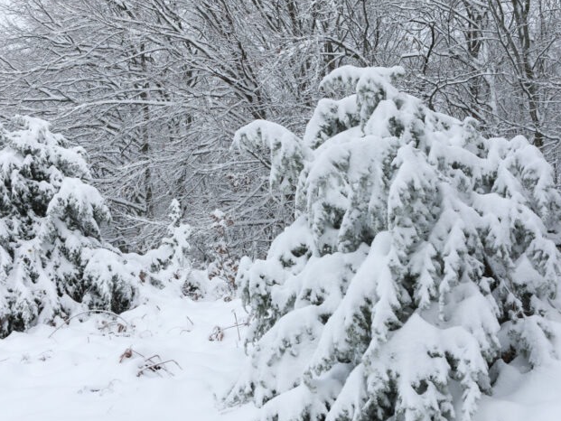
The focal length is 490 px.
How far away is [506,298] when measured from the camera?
302 cm

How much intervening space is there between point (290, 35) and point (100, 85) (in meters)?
4.79

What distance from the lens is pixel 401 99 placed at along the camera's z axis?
10.1 ft

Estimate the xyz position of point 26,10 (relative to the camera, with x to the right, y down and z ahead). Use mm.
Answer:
(-5711, -4503, 10946)

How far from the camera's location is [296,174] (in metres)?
3.21

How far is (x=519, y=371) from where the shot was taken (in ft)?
9.34

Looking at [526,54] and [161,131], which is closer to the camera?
[526,54]

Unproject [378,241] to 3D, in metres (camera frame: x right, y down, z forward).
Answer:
(0.55, 0.17, 2.75)

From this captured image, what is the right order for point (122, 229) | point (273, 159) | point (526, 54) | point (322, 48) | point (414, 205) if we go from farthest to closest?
1. point (122, 229)
2. point (322, 48)
3. point (526, 54)
4. point (273, 159)
5. point (414, 205)

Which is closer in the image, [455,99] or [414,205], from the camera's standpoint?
[414,205]

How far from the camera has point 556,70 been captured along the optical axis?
953cm

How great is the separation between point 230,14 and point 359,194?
6.77m

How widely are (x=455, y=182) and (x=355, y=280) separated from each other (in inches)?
39.6

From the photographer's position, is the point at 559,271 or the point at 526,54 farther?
the point at 526,54

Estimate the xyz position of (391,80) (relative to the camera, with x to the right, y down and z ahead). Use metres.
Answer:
(0.70, -0.82, 3.11)

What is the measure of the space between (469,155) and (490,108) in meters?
5.36

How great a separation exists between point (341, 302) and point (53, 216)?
4.52 metres

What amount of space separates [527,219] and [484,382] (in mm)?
1012

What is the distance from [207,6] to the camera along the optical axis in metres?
8.69

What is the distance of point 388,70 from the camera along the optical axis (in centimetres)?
304

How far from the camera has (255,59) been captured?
345 inches

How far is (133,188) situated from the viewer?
10421mm

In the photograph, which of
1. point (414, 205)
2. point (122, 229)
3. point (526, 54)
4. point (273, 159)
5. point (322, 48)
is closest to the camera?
point (414, 205)
